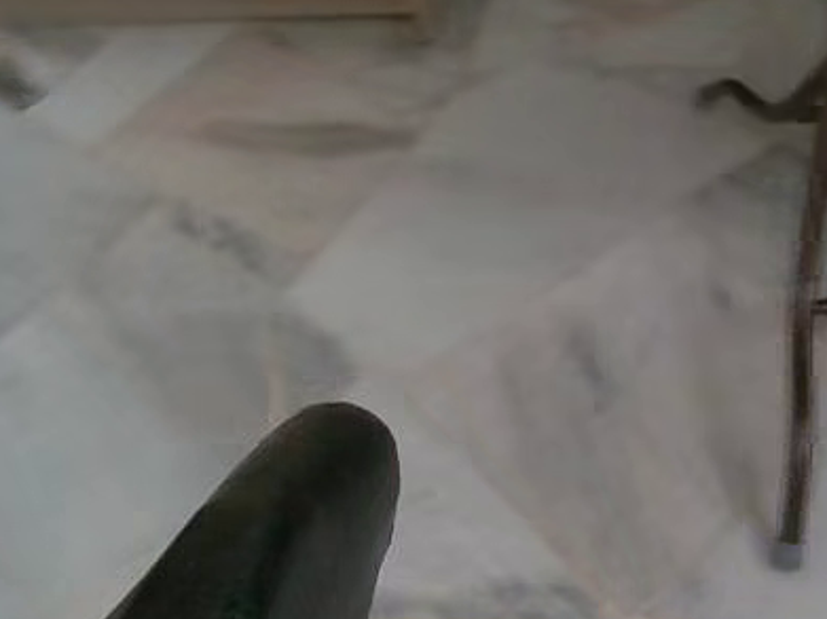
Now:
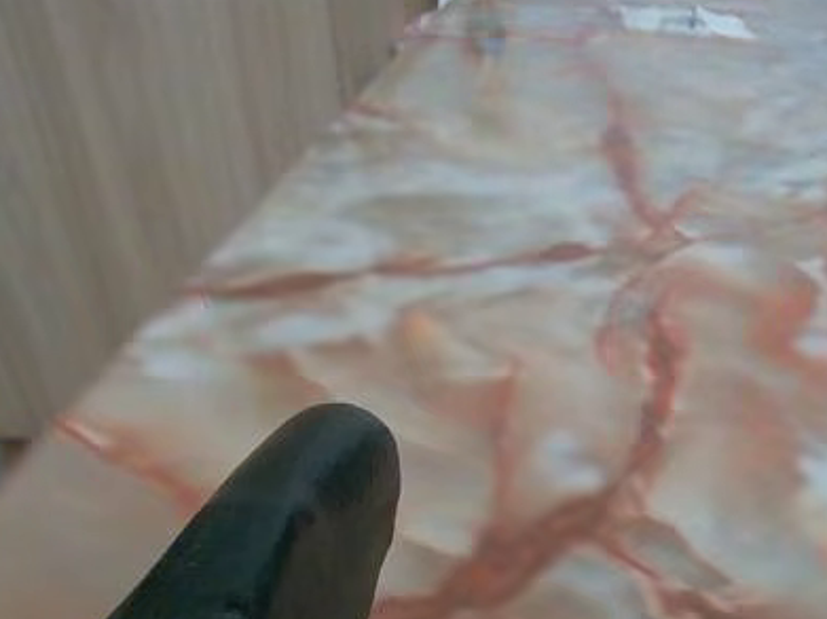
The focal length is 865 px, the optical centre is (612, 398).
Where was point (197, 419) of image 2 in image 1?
out of view
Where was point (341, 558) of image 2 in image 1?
on the gripper
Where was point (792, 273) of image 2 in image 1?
out of view
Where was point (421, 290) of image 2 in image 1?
out of view
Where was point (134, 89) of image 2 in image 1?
out of view
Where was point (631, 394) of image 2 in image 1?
out of view
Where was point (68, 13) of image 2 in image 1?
out of view
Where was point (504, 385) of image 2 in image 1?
out of view
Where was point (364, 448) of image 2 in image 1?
on the gripper
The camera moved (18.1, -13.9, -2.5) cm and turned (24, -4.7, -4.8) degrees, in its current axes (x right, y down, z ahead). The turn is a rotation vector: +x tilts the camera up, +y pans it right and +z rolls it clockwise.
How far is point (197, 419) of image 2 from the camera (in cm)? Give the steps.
Match in image 1: out of view, so can't triangulate
Depth ≈ 20.8 cm
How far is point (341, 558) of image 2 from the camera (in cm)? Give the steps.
Match in image 1: it moves with the camera, so can't triangulate
Depth ≈ 8.4 cm
